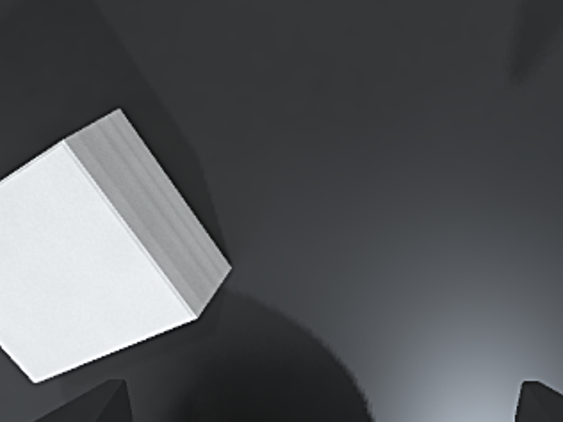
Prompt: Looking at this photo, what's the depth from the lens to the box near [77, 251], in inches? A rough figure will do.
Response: 6 inches

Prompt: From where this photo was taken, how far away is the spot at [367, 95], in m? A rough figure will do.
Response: 0.14 metres

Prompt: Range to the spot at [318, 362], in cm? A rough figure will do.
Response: 18 centimetres

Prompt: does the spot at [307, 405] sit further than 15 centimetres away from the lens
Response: Yes

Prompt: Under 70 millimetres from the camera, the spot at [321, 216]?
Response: No

